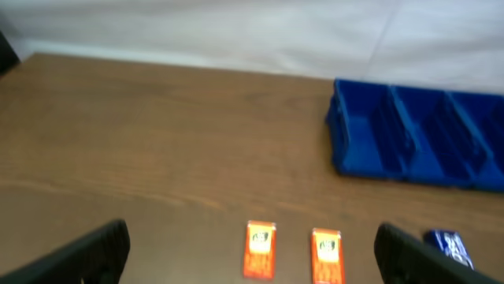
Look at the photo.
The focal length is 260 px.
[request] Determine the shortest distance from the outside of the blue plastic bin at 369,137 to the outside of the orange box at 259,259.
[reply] 13.4cm
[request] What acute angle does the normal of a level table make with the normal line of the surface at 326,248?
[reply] 2 deg
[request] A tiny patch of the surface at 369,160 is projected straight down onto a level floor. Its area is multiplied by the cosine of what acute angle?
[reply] 2 deg
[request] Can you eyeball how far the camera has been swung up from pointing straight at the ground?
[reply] 42 deg
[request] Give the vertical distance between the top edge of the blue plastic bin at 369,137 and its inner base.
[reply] 7.9cm
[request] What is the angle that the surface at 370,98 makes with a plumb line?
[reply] 3 deg
